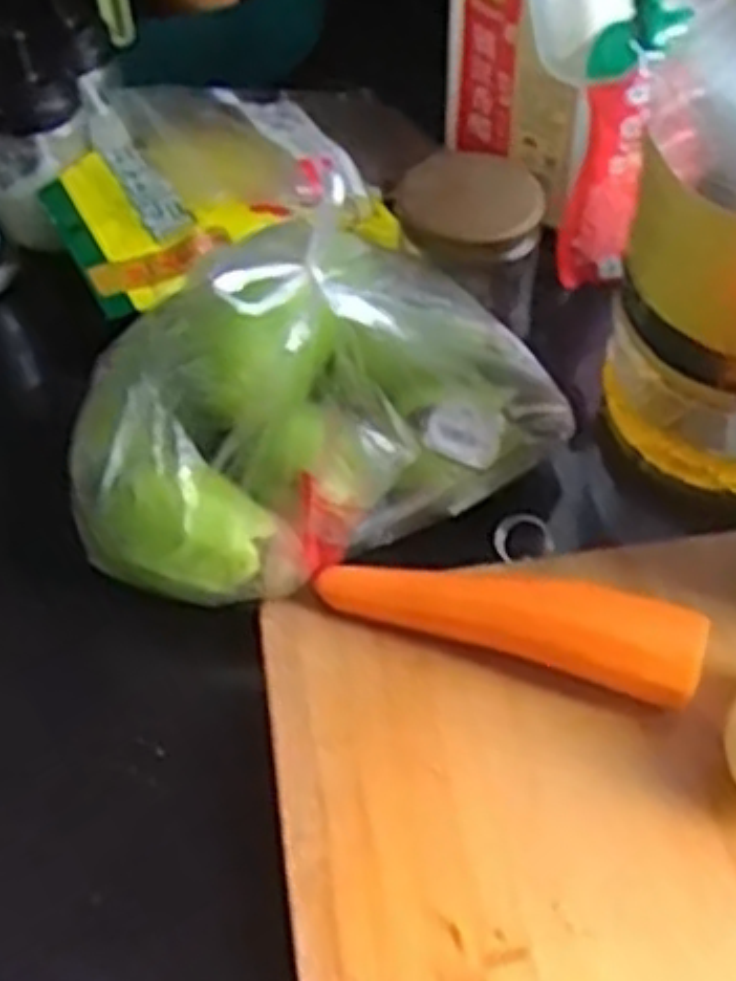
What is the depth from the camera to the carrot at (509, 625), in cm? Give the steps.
Edge pixels: (321, 571), (702, 677)
Actual size across the view ≈ 18.8 cm
Size in pixels = √((702 − 321)² + (677 − 571)²) = 395 px
Focal length ≈ 1240 px
Depth = focal length × actual size / size in pixels = 1240 × 18.8 / 395 = 59.0 cm
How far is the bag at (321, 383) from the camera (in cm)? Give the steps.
Edge pixels: (85, 554), (531, 351)
Actual size across the view ≈ 24.3 cm
Size in pixels = √((531 − 85)² + (554 − 351)²) = 490 px
Depth = focal length × actual size / size in pixels = 1240 × 24.3 / 490 = 61.5 cm
